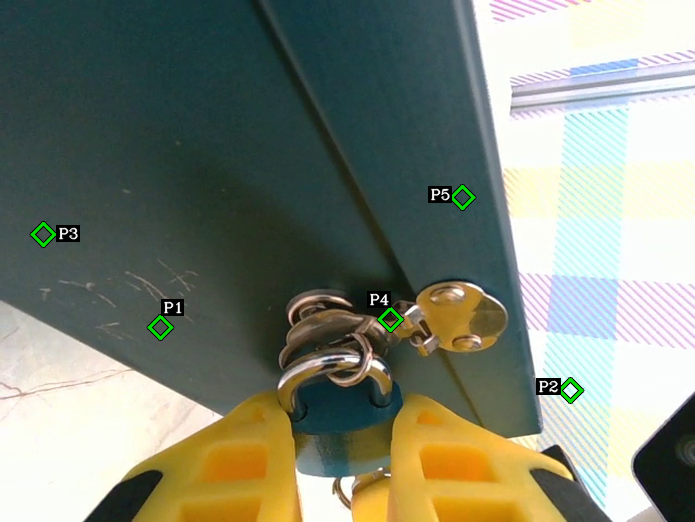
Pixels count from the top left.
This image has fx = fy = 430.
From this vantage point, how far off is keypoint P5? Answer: Roughly 5.9cm from the viewpoint.
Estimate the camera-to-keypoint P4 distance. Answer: Roughly 8.3cm from the viewpoint.
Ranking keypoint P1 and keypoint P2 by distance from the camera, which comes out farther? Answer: Keypoint P2 lies farther out.
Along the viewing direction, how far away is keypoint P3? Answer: Looks like 6.6cm.
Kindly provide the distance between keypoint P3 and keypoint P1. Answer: Around 2.9cm.
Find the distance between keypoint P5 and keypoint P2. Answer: Approximately 65.3cm.
